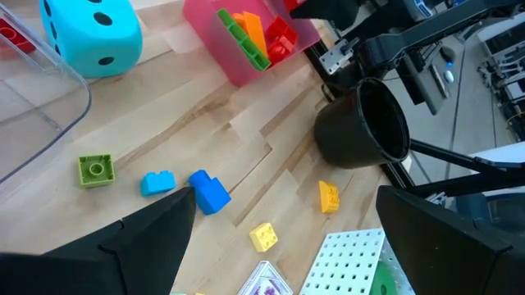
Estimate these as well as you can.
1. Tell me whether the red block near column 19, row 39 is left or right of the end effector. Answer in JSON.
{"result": "left"}
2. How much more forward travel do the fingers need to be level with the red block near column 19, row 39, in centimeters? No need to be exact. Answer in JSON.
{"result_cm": 21}
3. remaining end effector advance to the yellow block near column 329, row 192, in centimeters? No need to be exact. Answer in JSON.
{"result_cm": 37}
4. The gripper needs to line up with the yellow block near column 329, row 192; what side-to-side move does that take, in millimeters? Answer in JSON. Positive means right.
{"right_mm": 115}
